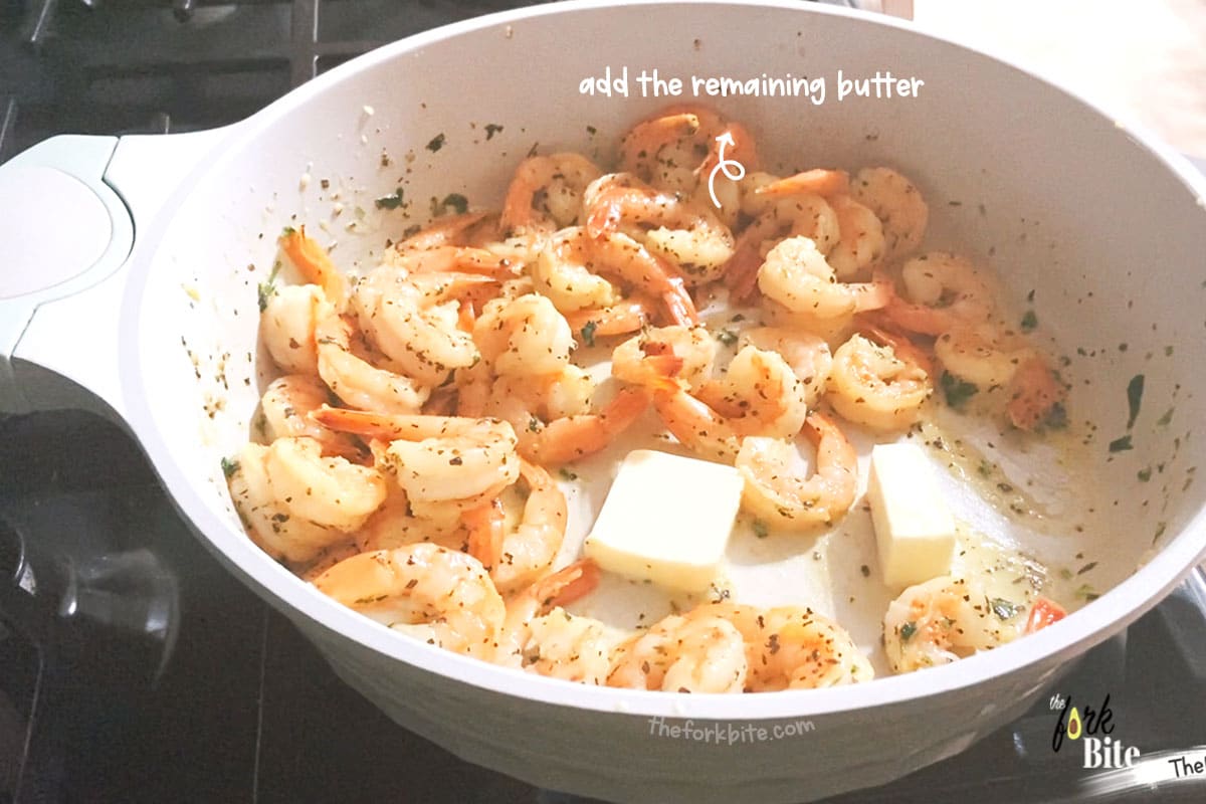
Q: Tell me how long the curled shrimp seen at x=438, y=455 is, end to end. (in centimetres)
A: 5.4 centimetres.
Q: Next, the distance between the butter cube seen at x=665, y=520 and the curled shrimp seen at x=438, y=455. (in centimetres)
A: 6.4 centimetres.
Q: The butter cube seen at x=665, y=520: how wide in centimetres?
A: 4.0 centimetres.
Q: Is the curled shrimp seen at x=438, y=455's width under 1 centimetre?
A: Nope.
